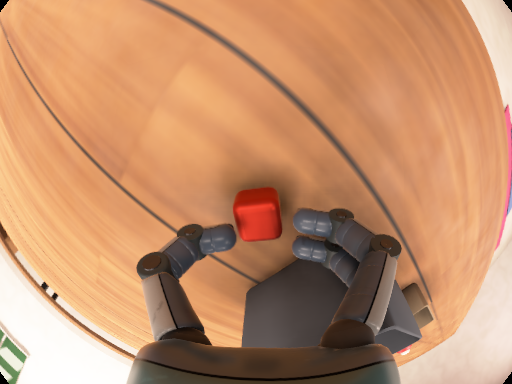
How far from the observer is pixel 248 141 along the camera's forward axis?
0.357ft

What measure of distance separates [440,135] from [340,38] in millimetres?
109

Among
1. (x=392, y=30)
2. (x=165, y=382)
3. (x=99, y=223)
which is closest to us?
(x=165, y=382)

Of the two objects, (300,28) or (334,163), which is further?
(334,163)

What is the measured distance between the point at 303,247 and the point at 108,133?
157mm

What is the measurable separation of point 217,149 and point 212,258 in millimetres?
96

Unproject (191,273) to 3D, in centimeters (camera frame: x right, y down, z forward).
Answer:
(-6.4, 8.1, 16.8)

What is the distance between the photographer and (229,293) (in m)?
0.181

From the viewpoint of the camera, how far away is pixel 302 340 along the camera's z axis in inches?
3.36

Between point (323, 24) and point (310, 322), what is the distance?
0.578 ft

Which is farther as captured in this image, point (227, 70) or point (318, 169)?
point (318, 169)

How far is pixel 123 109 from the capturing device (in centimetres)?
9.9

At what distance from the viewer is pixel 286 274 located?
0.141 m

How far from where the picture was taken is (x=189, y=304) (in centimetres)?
6.1

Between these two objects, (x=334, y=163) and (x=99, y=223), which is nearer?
(x=334, y=163)

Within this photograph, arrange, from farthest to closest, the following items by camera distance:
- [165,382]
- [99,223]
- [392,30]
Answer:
1. [99,223]
2. [392,30]
3. [165,382]

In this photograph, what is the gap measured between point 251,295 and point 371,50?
0.212 m

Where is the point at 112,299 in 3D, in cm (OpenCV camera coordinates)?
(-26.9, 20.1, 24.0)

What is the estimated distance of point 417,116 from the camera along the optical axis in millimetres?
91

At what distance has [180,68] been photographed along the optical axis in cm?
8.9

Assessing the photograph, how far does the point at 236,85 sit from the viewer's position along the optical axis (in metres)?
0.094

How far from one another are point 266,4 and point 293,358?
0.490 feet

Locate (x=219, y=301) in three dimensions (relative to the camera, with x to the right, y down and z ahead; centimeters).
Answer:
(-4.2, 12.7, 19.1)
